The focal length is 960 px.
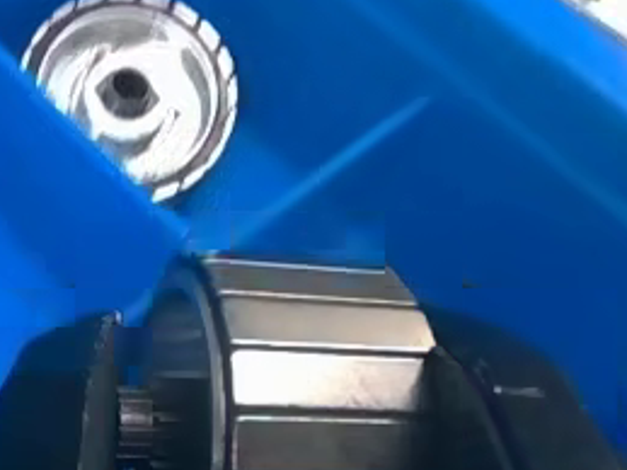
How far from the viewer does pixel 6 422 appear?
7.1 centimetres

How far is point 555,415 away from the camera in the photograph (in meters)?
0.076

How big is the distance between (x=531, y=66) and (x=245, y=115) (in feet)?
0.184

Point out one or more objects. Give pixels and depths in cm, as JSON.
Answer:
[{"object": "roller", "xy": [296, 427], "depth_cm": 8.0}]

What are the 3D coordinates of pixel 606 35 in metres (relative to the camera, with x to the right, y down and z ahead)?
(0.041, -0.028, 0.143)

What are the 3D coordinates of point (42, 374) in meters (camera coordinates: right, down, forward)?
(-0.023, 0.012, 0.078)

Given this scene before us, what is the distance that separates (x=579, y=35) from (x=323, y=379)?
0.080 metres

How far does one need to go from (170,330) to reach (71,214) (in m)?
0.054

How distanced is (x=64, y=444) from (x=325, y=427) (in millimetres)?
23

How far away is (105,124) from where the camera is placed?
0.147 meters

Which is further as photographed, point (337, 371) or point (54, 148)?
point (54, 148)

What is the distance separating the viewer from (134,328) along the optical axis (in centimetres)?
9.8

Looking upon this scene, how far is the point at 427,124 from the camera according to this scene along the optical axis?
0.152m

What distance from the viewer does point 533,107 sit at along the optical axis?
0.142m

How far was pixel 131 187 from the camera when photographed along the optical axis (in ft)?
0.420

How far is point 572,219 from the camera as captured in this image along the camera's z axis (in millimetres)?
144
